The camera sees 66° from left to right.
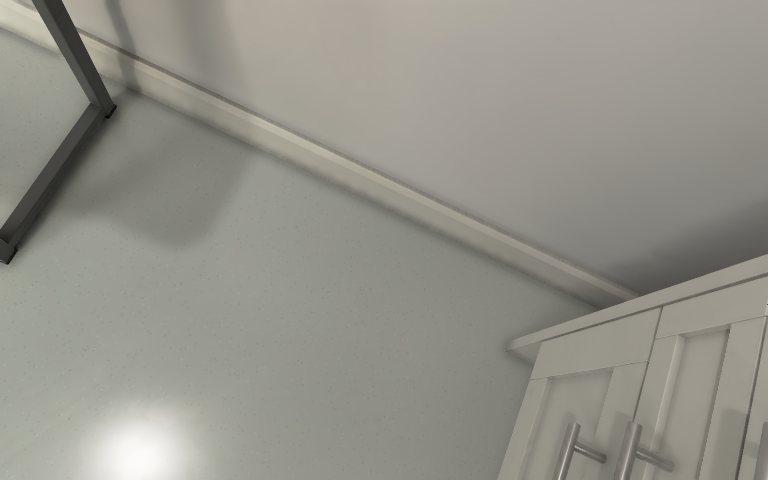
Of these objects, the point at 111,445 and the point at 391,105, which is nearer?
the point at 391,105

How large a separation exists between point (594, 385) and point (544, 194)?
0.271 meters

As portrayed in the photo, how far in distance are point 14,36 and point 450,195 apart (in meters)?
0.800

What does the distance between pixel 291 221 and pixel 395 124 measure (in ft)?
0.965

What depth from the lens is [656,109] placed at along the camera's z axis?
59.0 centimetres

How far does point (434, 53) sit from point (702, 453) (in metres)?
0.460

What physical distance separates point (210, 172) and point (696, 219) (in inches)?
29.34

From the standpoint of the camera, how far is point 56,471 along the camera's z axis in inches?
33.22

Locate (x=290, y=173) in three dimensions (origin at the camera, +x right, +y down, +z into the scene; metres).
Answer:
(-0.164, -0.117, 1.038)

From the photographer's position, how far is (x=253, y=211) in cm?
100.6

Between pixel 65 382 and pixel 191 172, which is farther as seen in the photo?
pixel 191 172

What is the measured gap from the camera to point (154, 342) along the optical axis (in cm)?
91.7

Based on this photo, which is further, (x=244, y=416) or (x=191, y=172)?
(x=191, y=172)

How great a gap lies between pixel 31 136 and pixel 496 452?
3.032ft

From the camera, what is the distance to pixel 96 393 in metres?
0.882

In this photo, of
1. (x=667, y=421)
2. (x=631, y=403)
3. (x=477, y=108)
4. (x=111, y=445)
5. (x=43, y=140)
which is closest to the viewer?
(x=667, y=421)

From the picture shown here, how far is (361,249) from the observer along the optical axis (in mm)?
1020

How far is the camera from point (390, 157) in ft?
2.965

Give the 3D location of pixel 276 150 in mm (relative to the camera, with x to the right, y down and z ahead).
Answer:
(-185, -154, 1017)

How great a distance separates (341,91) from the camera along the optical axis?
2.604 feet

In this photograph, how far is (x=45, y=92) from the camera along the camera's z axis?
1002 mm

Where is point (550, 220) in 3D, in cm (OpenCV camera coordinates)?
(24.8, -2.9, 87.7)

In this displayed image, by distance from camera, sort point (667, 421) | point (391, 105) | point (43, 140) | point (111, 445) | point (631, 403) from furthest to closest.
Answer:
point (43, 140) → point (111, 445) → point (391, 105) → point (631, 403) → point (667, 421)
